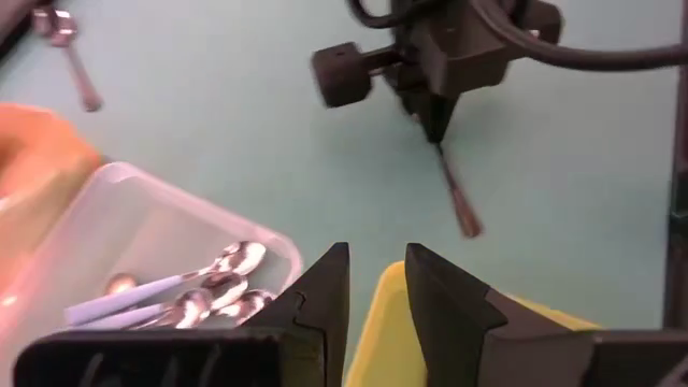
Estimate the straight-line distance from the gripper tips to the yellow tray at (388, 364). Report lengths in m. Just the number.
0.193
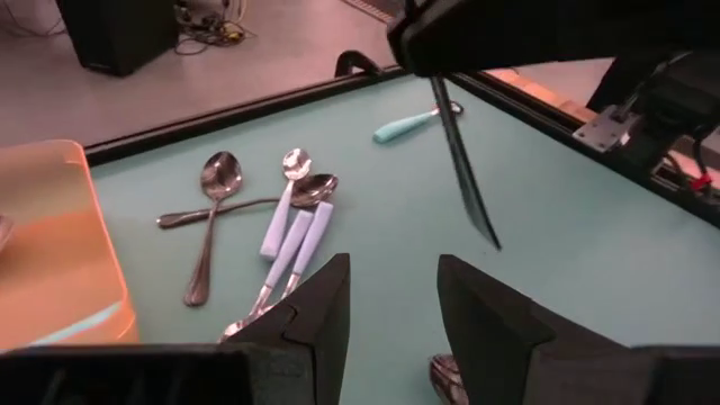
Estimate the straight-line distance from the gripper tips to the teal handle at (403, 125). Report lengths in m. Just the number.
0.403
